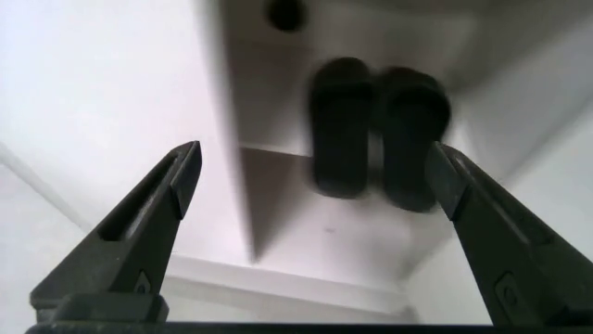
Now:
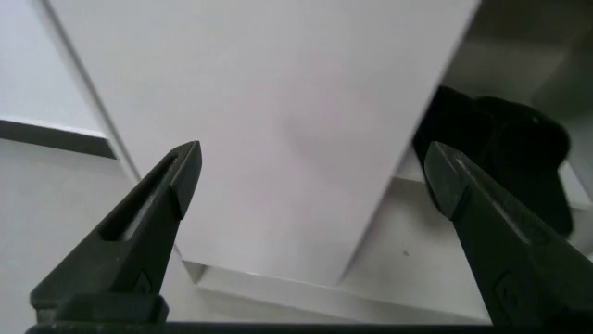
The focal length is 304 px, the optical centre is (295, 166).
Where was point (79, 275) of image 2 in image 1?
on the gripper
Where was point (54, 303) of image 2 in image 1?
on the gripper
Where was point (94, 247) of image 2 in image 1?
on the gripper
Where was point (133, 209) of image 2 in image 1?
on the gripper
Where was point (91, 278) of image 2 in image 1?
on the gripper
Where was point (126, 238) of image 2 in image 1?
on the gripper
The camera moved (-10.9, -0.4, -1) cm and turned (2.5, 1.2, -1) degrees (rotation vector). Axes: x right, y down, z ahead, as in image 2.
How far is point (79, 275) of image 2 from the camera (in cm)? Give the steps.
Same point in image 1: it moves with the camera, so can't triangulate
Depth by eye ≈ 6.5 cm
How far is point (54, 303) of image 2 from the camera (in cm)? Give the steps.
Same point in image 1: it moves with the camera, so can't triangulate
Depth by eye ≈ 6.0 cm
